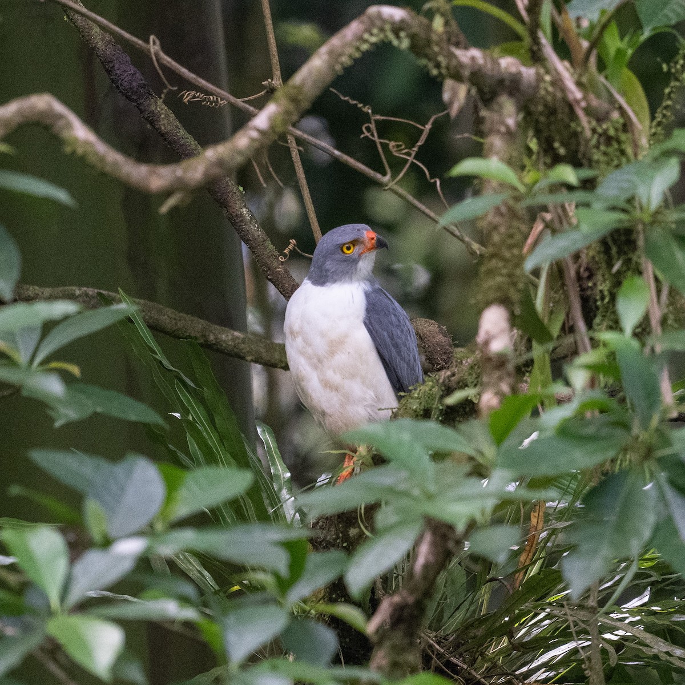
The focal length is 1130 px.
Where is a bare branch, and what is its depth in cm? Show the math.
Location: (291, 100)
Endpoints: (0, 137), (514, 59)
Apparent span = √((514 − 0)² + (137 − 59)²) = 520 px
Real span ≈ 57.3 cm
Depth = focal length × real span / apparent span = 1130 × 57.3 / 520 = 124.5 cm
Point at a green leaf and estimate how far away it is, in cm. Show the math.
Location: (236, 544)
Endpoints: (150, 541), (308, 535)
Apparent span = √((308 − 150)² + (541 − 535)²) = 158 px
Real span ≈ 15.2 cm
Depth = focal length × real span / apparent span = 1130 × 15.2 / 158 = 108.7 cm
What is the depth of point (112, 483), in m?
1.108
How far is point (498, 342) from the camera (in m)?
1.248
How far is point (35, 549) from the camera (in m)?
1.080
